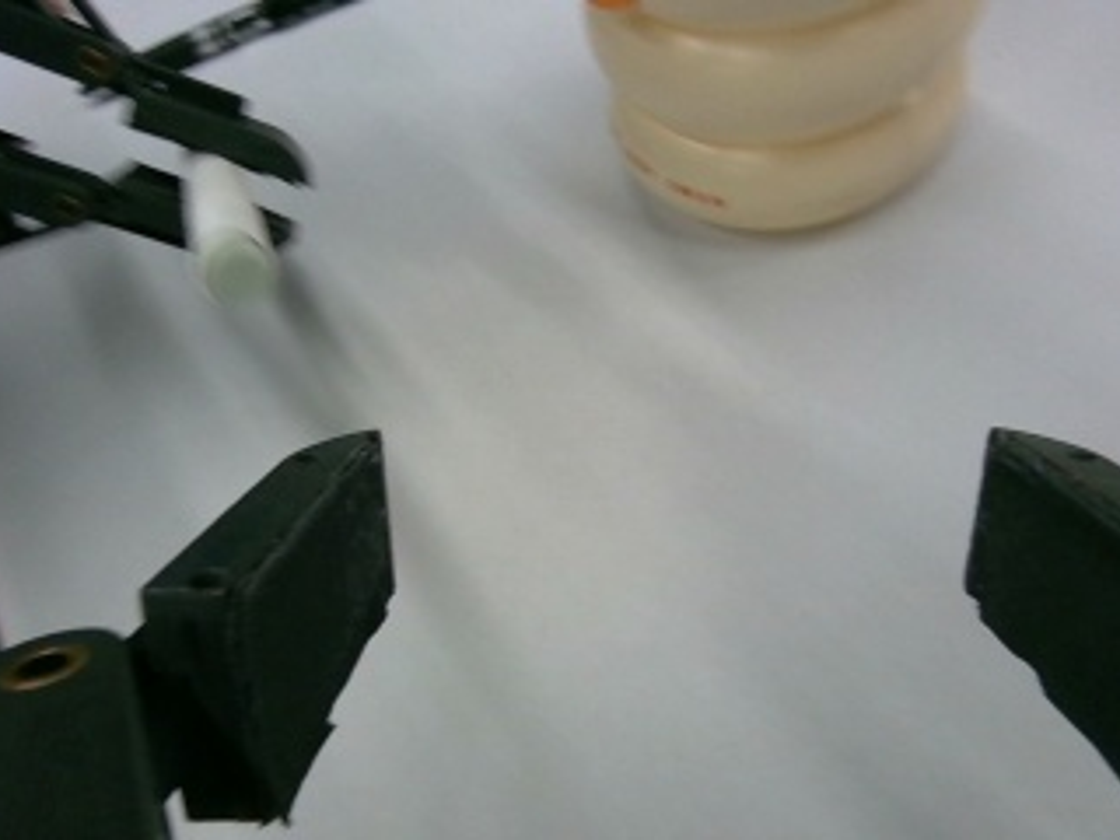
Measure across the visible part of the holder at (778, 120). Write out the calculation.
True size ≈ 9.5 cm
Edges: (610, 117), (957, 117)
Apparent size = 957 − 610 = 347 px
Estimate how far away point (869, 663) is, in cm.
16.5
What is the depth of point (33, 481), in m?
0.24
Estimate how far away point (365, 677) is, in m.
0.19
